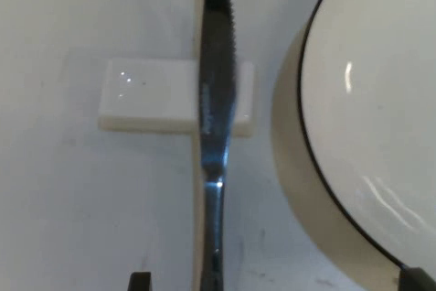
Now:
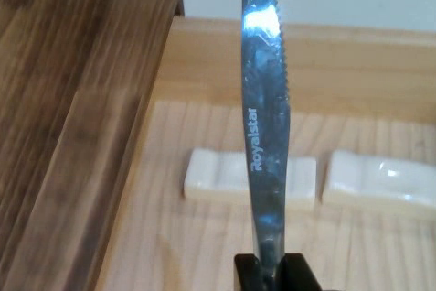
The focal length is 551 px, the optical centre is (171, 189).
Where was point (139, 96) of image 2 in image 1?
out of view
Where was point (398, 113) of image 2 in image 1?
out of view
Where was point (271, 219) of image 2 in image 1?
moved
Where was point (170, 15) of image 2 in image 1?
out of view
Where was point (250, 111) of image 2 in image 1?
moved
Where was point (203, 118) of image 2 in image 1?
out of view
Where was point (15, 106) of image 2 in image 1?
out of view
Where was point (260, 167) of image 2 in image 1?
moved
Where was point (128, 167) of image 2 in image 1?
out of view
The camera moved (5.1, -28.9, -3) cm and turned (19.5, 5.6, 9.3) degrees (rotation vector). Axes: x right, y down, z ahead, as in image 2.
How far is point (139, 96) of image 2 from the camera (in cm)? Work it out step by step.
Match in image 1: out of view, so can't triangulate
Estimated depth ≈ 38.8 cm
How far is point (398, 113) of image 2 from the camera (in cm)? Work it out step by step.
Match in image 1: out of view, so can't triangulate
Estimated depth ≈ 48.0 cm
